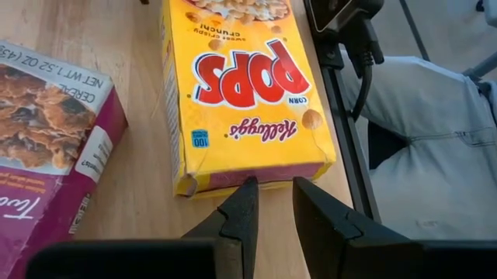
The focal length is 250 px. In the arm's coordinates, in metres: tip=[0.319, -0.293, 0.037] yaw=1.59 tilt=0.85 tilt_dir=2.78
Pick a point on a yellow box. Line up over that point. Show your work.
Yellow box: at (249, 130)
Where the gripper would land: (267, 188)
Offset right in the picture ≈ -0.014 m
Offset up in the picture ≈ 0.022 m
Picture right, in the arm's axes = (cos(yaw), sin(yaw)) = (cos(1.59), sin(1.59)) = (-0.019, 1.000)
Picture up, in the arm's axes = (-sin(yaw), cos(yaw)) = (-1.000, -0.019)
Move = offset right × picture right + offset up × picture up = -0.014 × (-0.019, 1.000) + 0.022 × (-1.000, -0.019) = (-0.022, -0.014) m
Goal = tip + move = (0.319, -0.293) + (-0.022, -0.014) = (0.297, -0.307) m
Length of the move = √((-0.022)² + (-0.014)²) = 0.026 m
Lined up before moving (within 0.02 m)? 0.026 ≥ 0.02, so no
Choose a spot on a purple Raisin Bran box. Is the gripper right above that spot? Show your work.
Purple Raisin Bran box: at (63, 119)
Where the gripper would land: (267, 188)
Offset right in the picture ≈ -0.082 m
Offset up in the picture ≈ 0.016 m
Picture right, in the arm's axes = (cos(yaw), sin(yaw)) = (cos(1.59), sin(1.59)) = (-0.019, 1.000)
Picture up, in the arm's axes = (-sin(yaw), cos(yaw)) = (-1.000, -0.019)
Move = offset right × picture right + offset up × picture up = -0.082 × (-0.019, 1.000) + 0.016 × (-1.000, -0.019) = (-0.014, -0.082) m
Goal = tip + move = (0.319, -0.293) + (-0.014, -0.082) = (0.305, -0.375) m
Length of the move = √((-0.014)² + (-0.082)²) = 0.083 m
Lined up (within 0.02 m)? 0.083 ≥ 0.02, so no
